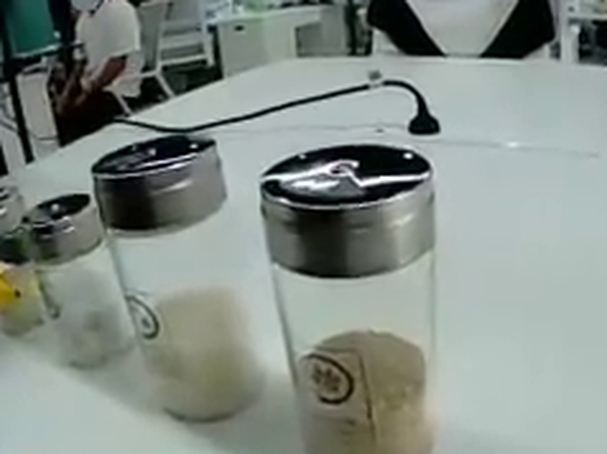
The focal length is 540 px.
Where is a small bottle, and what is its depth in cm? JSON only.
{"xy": [345, 210], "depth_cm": 14.7}
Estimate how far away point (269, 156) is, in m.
0.580
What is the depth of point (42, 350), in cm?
28.5
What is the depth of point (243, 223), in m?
0.427
